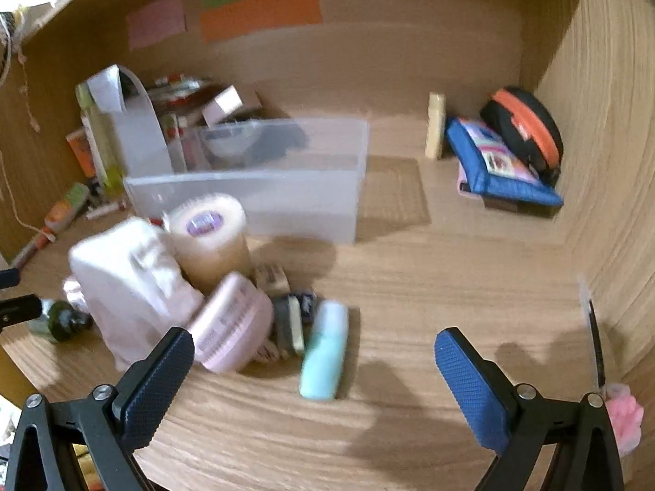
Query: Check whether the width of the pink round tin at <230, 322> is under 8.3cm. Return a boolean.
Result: True
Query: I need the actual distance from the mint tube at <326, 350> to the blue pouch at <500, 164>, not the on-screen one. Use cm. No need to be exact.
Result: 26cm.
